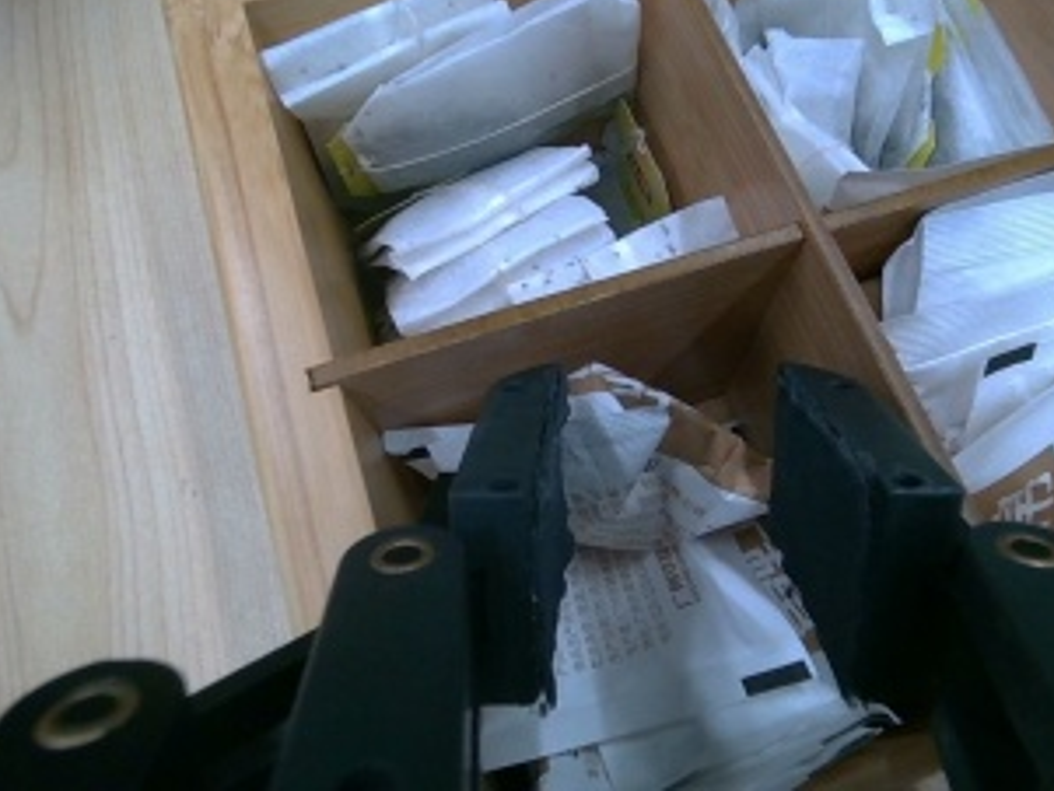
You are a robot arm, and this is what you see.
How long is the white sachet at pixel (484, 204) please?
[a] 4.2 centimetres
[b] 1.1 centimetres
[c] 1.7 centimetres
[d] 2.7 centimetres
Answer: [a]
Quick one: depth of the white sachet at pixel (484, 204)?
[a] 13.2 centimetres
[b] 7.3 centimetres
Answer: [a]
